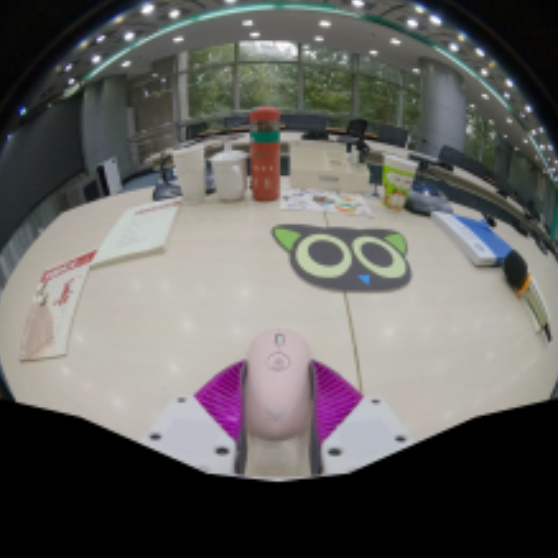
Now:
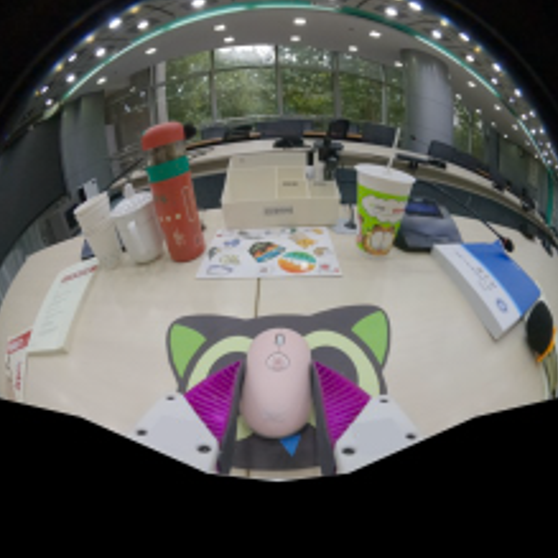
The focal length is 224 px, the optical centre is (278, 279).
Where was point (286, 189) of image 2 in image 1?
[333, 166]
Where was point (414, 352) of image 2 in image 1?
[421, 254]
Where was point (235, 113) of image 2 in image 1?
[252, 104]
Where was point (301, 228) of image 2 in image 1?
[343, 192]
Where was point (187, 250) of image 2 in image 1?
[272, 193]
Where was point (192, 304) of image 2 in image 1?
[283, 221]
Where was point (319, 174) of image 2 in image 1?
[356, 158]
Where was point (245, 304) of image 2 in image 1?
[320, 222]
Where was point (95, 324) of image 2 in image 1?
[196, 232]
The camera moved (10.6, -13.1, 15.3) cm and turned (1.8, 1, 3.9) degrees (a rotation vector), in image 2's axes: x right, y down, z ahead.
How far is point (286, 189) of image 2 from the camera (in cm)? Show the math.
In image 1: (333, 166)
Lens distortion: too large to triangulate
Estimated depth: about 40.4 cm
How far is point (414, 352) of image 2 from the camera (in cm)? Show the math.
In image 1: (421, 254)
Lens distortion: too large to triangulate
Estimated depth: about 20.0 cm
